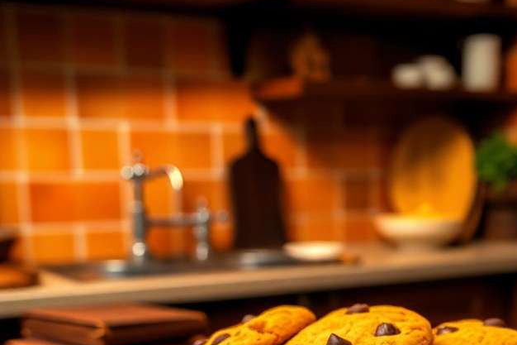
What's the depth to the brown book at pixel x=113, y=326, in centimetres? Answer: 131.5 cm
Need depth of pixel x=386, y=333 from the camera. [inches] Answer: 31.7 in
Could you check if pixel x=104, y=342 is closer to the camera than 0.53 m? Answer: no
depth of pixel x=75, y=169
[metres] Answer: 1.944 m
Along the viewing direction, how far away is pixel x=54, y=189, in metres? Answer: 1.932 m
